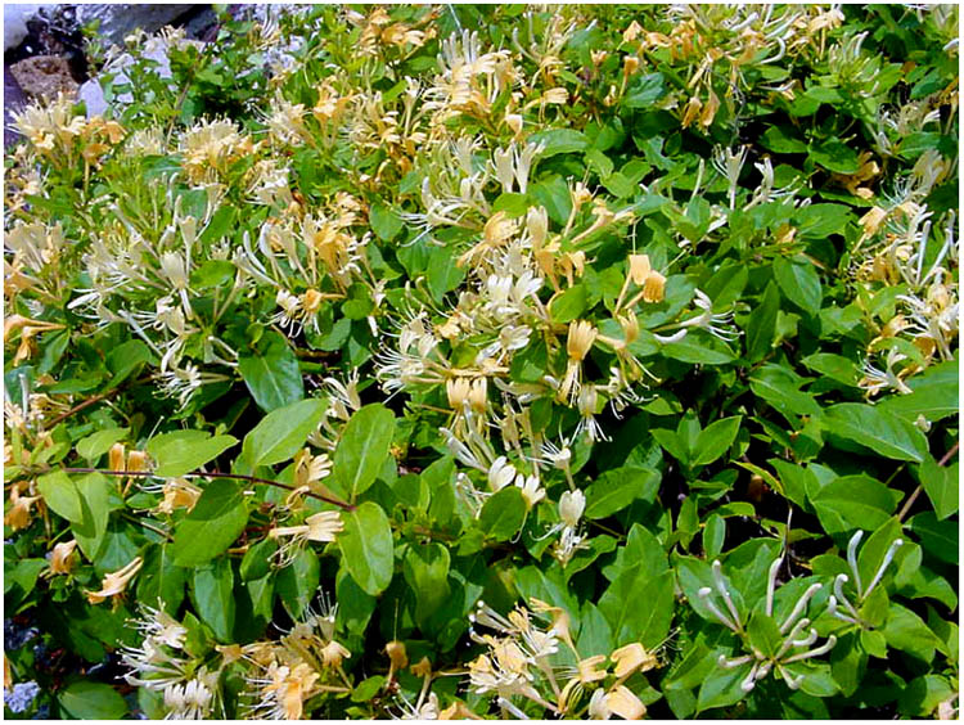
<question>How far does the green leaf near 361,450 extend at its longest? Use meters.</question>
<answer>about 0.055 m</answer>
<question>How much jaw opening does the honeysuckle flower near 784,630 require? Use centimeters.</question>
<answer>about 7.0 cm</answer>
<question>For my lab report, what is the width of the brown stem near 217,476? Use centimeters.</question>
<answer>about 0.3 cm</answer>
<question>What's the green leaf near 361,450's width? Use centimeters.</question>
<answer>about 2.7 cm</answer>
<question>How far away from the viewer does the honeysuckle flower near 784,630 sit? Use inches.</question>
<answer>about 25.1 in</answer>
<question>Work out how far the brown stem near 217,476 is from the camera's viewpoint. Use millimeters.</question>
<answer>about 657 mm</answer>
